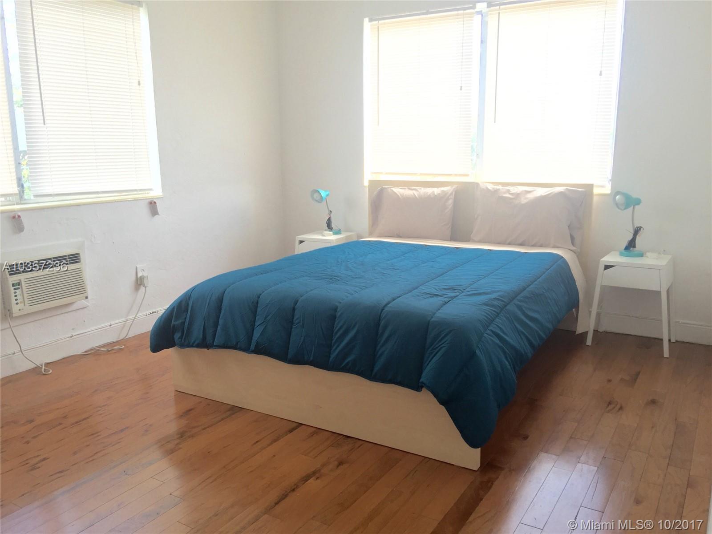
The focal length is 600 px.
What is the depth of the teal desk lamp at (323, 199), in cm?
495.7
